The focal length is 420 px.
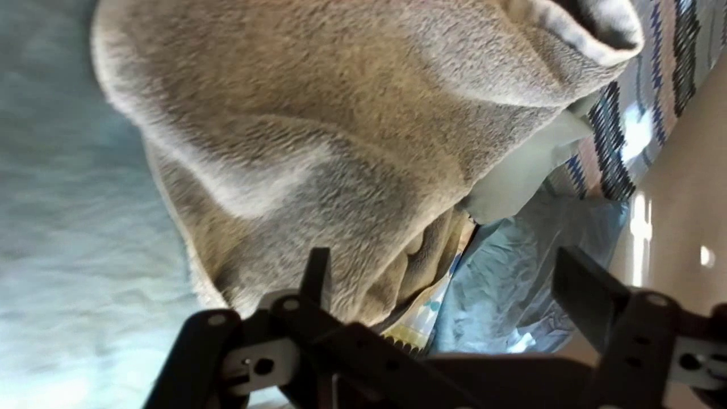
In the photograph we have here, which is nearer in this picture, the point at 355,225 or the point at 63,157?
the point at 63,157

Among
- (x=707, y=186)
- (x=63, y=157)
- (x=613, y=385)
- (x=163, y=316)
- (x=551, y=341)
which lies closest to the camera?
(x=613, y=385)

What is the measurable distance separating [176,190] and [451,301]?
531mm

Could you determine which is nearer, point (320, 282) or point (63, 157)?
point (320, 282)

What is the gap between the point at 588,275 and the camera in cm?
13.6

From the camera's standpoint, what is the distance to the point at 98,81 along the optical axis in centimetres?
16.5

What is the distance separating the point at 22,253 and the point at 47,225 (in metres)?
0.01

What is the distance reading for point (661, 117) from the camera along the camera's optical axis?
1138 millimetres

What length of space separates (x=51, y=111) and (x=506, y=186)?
0.37 metres

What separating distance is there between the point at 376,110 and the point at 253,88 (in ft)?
0.28

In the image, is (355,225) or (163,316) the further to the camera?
(163,316)

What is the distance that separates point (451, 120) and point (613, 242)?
0.95m

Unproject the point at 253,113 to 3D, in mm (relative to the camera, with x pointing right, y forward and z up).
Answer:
(-53, 197, 44)

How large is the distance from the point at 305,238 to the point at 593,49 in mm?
230

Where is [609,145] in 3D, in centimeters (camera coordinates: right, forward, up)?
(56.2, 96.5, 14.3)

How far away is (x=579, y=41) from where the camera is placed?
279 millimetres

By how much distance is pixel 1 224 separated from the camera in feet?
0.51

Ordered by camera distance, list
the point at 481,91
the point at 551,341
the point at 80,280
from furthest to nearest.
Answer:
the point at 551,341 → the point at 481,91 → the point at 80,280

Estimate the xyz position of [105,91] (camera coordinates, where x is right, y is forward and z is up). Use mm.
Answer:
(-105, 168, 47)

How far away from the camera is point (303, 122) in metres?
0.19

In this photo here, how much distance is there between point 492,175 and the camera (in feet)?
1.36

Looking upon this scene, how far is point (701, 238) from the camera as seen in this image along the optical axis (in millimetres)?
1272

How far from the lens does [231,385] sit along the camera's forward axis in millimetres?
108
